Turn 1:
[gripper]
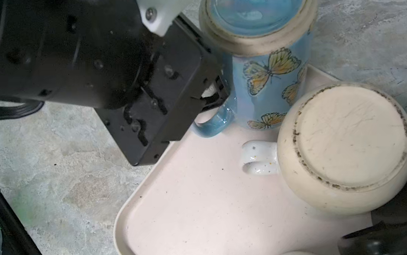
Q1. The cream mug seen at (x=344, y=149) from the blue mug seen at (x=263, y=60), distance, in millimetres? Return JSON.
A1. {"answer_mm": 75}

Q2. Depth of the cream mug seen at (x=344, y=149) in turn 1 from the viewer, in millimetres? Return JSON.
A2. {"answer_mm": 153}

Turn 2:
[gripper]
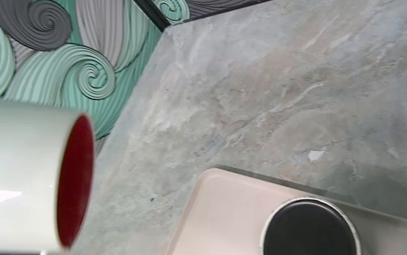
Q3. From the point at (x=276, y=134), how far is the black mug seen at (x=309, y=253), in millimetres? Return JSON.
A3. {"answer_mm": 210}

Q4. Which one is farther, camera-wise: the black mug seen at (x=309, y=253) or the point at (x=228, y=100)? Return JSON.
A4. {"answer": "point at (x=228, y=100)"}

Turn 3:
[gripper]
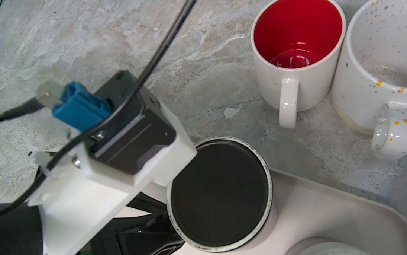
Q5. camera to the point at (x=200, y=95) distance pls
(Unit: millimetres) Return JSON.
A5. {"answer_mm": 337}

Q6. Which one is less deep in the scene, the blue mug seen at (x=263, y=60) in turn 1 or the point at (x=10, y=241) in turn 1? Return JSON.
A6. {"answer": "blue mug seen at (x=263, y=60) in turn 1"}

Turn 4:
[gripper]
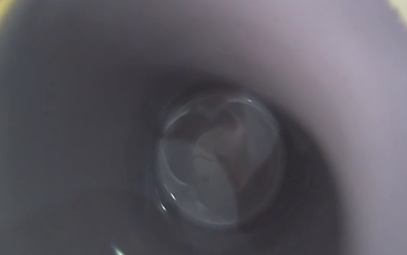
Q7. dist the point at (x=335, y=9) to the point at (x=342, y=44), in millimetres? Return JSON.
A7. {"answer_mm": 7}

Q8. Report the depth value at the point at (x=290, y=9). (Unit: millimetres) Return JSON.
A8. {"answer_mm": 59}

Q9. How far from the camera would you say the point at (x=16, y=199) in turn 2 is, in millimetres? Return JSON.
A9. {"answer_mm": 119}

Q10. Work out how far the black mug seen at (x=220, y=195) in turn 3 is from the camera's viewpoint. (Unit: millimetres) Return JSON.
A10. {"answer_mm": 177}

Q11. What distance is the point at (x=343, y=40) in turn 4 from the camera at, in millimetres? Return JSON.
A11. {"answer_mm": 56}

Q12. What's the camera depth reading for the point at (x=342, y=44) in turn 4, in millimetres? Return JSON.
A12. {"answer_mm": 57}

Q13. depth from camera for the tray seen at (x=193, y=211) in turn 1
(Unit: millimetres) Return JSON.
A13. {"answer_mm": 259}

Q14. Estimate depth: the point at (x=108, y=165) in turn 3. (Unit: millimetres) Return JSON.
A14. {"answer_mm": 117}

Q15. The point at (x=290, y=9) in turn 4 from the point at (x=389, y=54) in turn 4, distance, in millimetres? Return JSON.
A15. {"answer_mm": 23}

